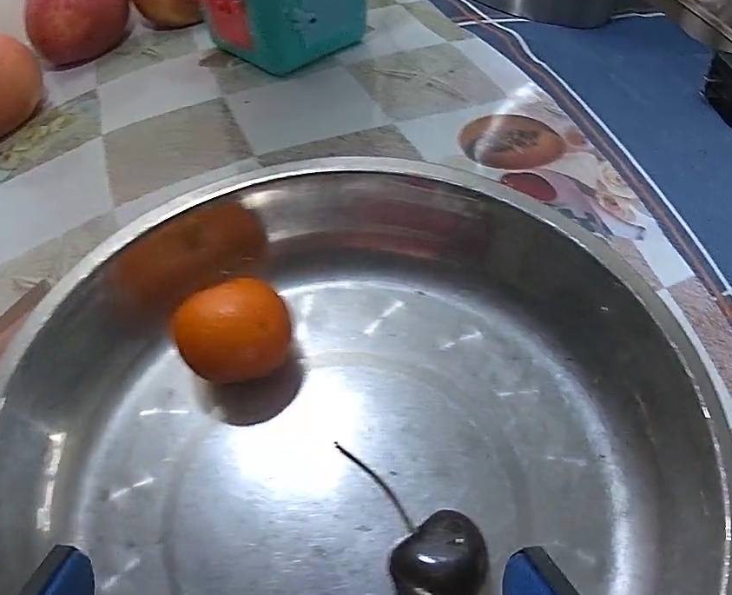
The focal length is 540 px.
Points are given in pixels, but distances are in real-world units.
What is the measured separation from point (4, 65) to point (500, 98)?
0.269m

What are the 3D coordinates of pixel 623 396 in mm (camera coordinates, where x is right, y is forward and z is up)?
(86, 159, -28)

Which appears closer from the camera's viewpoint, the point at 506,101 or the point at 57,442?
the point at 57,442

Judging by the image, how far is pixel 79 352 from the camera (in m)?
0.159

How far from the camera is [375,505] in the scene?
0.152 metres

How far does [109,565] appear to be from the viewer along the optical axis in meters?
0.137

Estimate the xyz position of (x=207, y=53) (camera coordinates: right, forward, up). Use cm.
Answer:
(-8.9, 29.1, 15.3)

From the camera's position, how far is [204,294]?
155 mm

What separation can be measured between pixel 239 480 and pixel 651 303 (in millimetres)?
144

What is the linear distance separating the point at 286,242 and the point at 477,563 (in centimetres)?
12.3

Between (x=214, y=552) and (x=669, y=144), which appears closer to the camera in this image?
(x=214, y=552)

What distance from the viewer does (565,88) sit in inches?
10.68

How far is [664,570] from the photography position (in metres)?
0.128

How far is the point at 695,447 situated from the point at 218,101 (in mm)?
259

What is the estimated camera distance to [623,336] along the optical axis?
160 millimetres

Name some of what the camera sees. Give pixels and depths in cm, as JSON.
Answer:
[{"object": "steel bowl", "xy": [602, 294], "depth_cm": 16.4}, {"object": "dark cherry", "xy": [438, 559], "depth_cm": 12.4}]

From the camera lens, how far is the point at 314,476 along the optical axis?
0.156m
